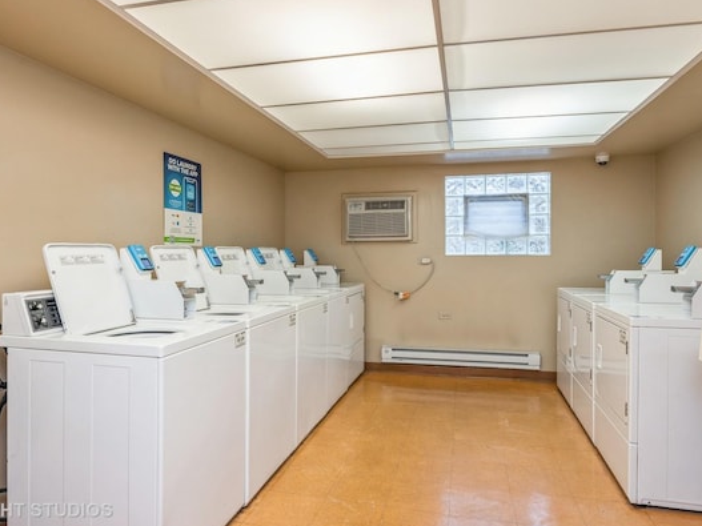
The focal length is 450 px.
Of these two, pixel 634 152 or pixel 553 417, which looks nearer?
pixel 553 417

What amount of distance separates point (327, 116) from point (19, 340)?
6.94 feet

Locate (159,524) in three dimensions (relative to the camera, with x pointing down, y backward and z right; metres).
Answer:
(0.93, -1.62, -0.68)

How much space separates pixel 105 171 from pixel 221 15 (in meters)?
1.33

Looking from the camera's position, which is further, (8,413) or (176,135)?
(176,135)

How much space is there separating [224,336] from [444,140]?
2.46m

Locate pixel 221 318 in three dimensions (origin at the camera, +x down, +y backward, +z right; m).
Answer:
(0.28, -2.28, -0.65)

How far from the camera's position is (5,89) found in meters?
2.03

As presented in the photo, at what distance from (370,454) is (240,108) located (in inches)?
93.6

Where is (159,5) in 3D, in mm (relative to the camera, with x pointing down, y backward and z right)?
(-968, -1672, -722)

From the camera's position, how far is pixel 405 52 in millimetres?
2027

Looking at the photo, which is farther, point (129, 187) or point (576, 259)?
point (576, 259)

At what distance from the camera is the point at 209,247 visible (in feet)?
11.1

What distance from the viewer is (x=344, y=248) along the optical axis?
506cm

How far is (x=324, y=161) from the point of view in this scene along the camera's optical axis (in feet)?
15.1

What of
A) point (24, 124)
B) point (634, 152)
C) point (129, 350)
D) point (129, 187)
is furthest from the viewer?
point (634, 152)

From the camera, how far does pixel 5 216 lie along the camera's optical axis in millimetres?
2033

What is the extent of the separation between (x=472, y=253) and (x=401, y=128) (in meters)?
1.96

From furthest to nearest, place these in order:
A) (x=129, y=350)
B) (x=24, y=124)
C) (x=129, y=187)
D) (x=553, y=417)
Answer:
1. (x=553, y=417)
2. (x=129, y=187)
3. (x=24, y=124)
4. (x=129, y=350)

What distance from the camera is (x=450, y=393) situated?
4.17m

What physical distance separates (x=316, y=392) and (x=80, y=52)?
248 cm

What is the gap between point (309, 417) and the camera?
3.15 meters

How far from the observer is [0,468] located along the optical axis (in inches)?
79.3
